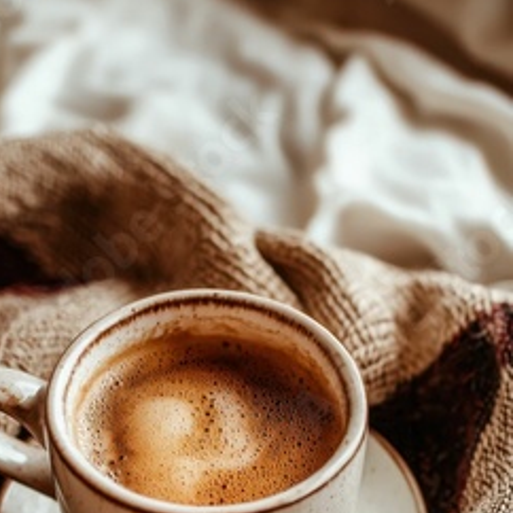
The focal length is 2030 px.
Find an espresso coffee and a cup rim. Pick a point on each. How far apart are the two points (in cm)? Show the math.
Espresso coffee: at (208, 418), depth ≈ 58.8 cm
Cup rim: at (206, 509), depth ≈ 52.3 cm
Difference across the image ≈ 2.6 cm
Depth difference = 58.8 - 52.3 = 6.5 cm
Distance = √(difference across the image² + depth difference²) = √(2.6² + 6.5²) = 7.0 cm
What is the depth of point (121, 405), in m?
0.586
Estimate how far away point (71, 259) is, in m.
0.720
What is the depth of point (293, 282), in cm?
65.9
